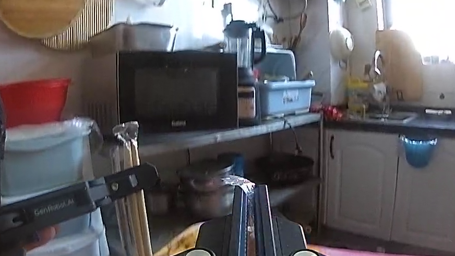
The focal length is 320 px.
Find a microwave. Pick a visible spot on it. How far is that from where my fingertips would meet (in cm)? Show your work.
Where the fingertips would meet: at (252, 204), depth ≈ 12.9 cm
Microwave: at (164, 91), depth ≈ 94.8 cm
Forward = object depth − fingertip depth = 94.8 − 12.9 = 81.9 cm
Right of the fingertips ≈ -26.1 cm
Down from the fingertips ≈ -11.0 cm
Total distance = √(forward² + right² + down²) = √(81.9² + (-26.1)² + (-11.0)²) = 86.7 cm
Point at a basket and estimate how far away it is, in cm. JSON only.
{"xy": [39, 101], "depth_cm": 73.6}
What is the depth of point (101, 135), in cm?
87.7
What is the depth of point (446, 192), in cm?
129.3
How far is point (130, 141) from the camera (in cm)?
23.6
